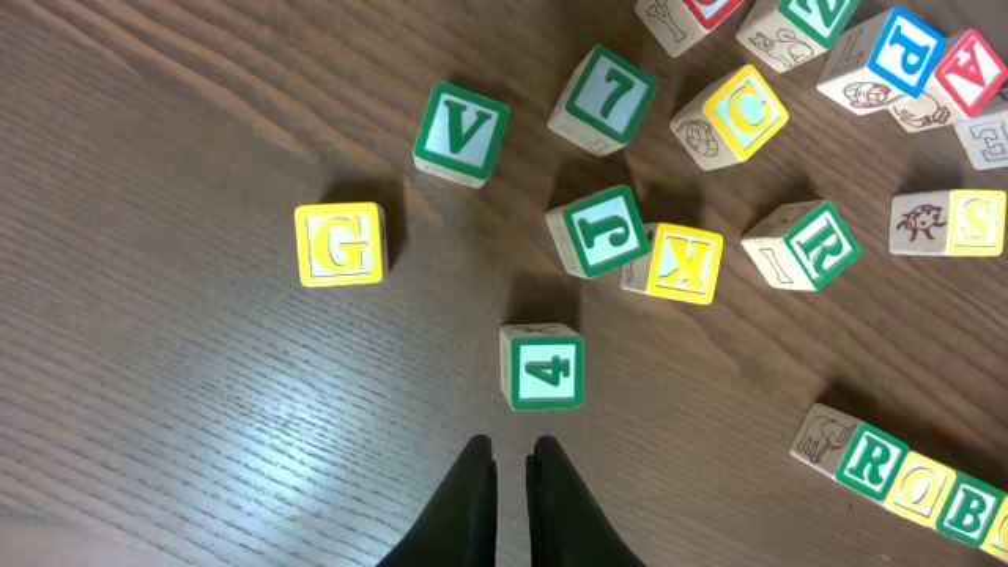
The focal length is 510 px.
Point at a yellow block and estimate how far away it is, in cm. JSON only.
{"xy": [925, 479], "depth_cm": 23.9}
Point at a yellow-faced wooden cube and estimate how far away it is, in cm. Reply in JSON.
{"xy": [340, 229], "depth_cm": 18.9}
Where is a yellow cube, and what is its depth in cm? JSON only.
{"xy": [673, 274], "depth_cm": 21.1}
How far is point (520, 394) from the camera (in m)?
0.206
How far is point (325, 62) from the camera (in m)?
0.213
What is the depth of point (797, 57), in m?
0.227
